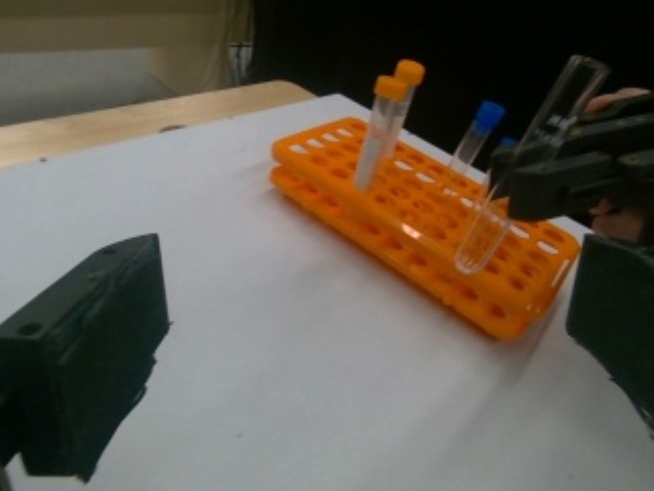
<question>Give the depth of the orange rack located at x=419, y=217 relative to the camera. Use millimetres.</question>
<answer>334 millimetres from the camera.</answer>
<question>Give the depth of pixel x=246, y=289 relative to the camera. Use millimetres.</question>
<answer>305 millimetres from the camera.</answer>
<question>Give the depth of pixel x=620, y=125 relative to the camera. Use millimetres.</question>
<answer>207 millimetres from the camera.</answer>
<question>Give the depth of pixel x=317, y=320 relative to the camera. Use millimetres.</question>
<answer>299 millimetres from the camera.</answer>
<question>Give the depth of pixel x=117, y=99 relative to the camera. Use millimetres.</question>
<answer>1906 millimetres from the camera.</answer>
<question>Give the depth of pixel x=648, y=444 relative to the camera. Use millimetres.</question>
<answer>282 millimetres from the camera.</answer>
